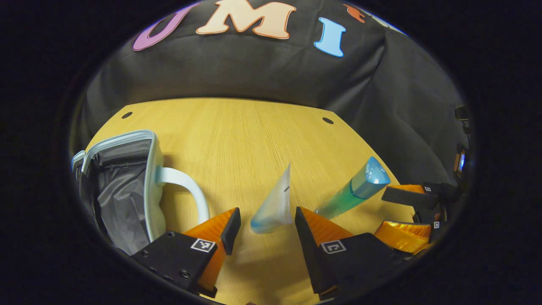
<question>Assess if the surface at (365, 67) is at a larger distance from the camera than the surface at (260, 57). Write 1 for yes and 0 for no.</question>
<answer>1</answer>
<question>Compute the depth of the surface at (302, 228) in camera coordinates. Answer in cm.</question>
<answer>Roughly 10.9 centimetres from the viewpoint.</answer>
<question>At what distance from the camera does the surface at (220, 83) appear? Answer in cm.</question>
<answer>Looks like 43.5 centimetres.</answer>
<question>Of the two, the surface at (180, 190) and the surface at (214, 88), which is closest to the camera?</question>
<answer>It's the surface at (180, 190).</answer>
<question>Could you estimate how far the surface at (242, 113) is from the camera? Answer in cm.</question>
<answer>Depth: 41.9 centimetres.</answer>
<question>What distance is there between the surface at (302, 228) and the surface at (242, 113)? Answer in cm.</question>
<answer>Roughly 40.6 centimetres.</answer>
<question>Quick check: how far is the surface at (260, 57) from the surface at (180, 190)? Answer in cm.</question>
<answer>About 53.4 centimetres.</answer>
